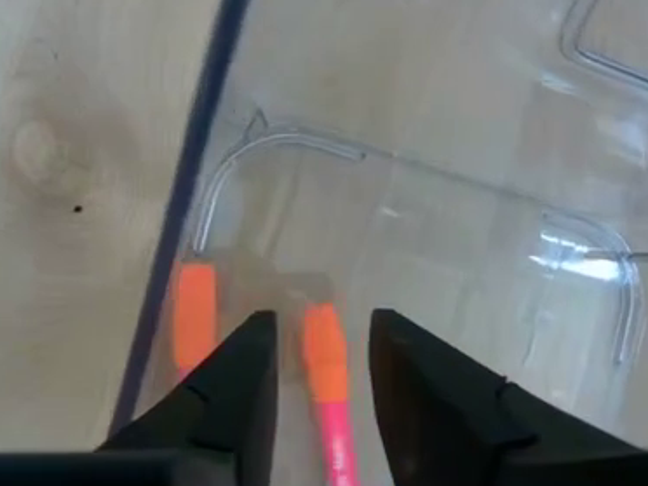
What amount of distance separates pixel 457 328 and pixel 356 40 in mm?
92

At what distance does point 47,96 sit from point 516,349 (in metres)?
0.16

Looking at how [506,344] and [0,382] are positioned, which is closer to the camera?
[0,382]

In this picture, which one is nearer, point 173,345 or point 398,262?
point 173,345

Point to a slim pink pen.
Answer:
(328, 420)

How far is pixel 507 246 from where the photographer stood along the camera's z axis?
18.4 centimetres

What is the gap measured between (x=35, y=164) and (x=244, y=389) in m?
0.10

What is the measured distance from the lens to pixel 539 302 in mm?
188

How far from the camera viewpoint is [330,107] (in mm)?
163

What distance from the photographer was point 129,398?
0.15 meters

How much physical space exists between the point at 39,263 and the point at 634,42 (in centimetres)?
20.1

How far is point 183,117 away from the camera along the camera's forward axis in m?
0.15

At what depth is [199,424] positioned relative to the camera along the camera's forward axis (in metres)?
0.06

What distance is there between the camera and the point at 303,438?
162 mm

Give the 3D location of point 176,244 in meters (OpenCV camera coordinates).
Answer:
(-0.040, 0.000, 0.150)

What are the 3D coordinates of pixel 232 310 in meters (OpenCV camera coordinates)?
(-0.026, 0.019, 0.155)

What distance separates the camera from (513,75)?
0.18m

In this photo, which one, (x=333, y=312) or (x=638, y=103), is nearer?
(x=333, y=312)
